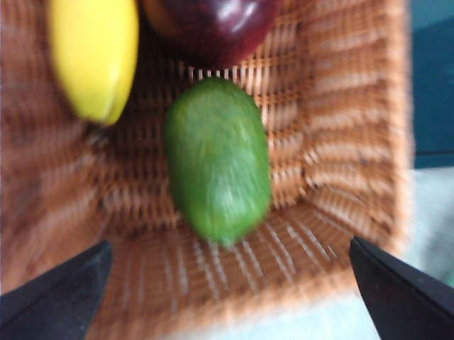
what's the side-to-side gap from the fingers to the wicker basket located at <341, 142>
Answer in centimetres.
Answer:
It comes to 6.3 centimetres right.
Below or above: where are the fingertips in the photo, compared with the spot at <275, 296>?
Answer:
The fingertips appear above the spot at <275, 296> in the photo.
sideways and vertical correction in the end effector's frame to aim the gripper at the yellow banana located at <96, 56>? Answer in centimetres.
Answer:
To line the gripper up with the yellow banana located at <96, 56> in its own frame, it should move 6.4 centimetres left and 6.8 centimetres up.
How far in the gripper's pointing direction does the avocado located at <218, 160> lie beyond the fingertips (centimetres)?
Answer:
4.2 centimetres in the pointing direction.
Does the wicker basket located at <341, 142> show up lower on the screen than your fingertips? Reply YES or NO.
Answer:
NO.
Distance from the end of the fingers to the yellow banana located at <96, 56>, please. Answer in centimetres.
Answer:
About 10.8 centimetres straight-line.
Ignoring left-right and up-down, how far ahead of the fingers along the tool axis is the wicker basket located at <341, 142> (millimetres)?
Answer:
About 79 millimetres.
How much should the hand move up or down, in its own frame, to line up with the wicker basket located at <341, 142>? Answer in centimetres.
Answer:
The TCP, moving up or down in the tool frame to center on the wicker basket located at <341, 142>, needs to go 2.0 centimetres up.
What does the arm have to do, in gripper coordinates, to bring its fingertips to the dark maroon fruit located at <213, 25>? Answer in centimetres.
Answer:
Move the gripper 1.0 centimetres left, 8.1 centimetres up and 5.6 centimetres forward.
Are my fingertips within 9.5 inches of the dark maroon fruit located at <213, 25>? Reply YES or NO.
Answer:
YES
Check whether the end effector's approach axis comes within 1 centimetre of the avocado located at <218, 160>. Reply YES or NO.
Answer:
NO
